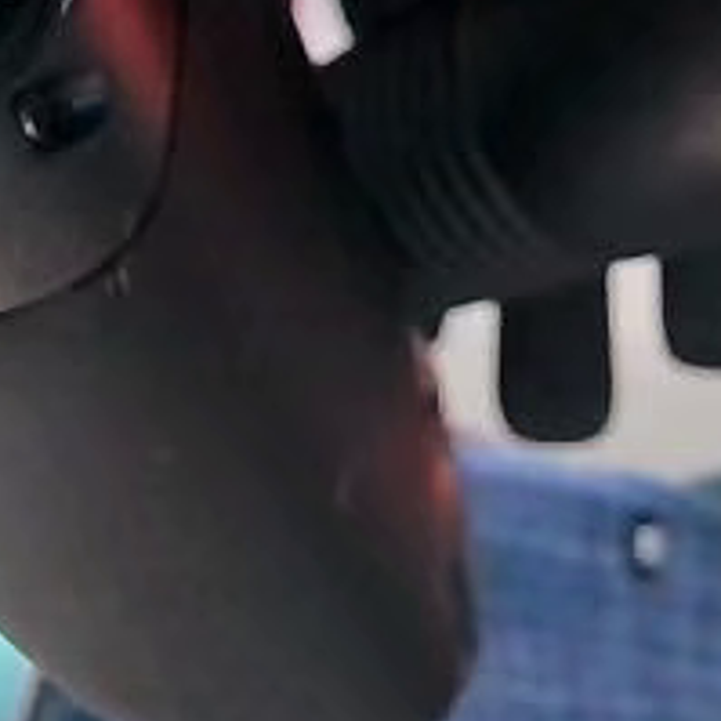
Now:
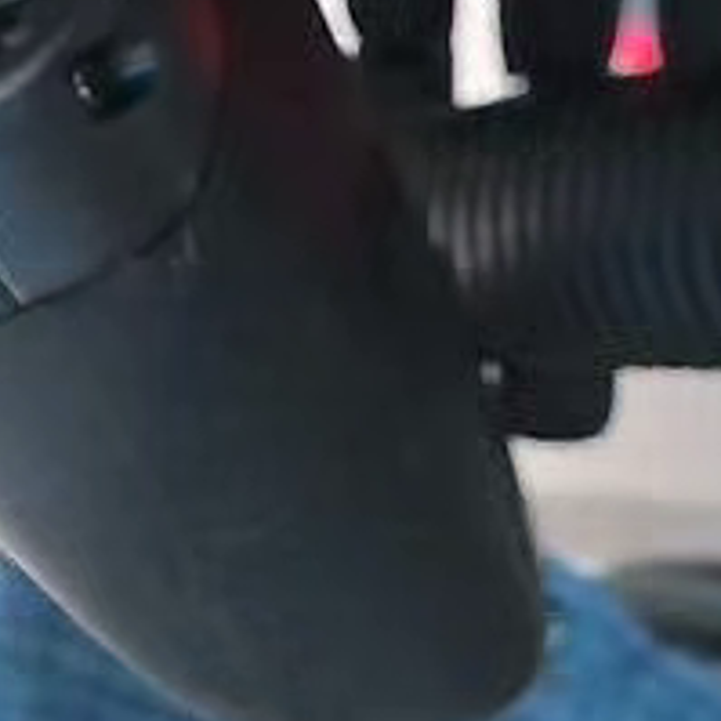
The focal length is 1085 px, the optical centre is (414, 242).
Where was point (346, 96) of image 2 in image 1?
moved
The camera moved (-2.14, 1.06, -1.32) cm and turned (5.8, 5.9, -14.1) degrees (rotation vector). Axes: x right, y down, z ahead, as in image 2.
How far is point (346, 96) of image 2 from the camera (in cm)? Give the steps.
Match in image 1: it moved, so can't triangulate
Depth ≈ 7.3 cm
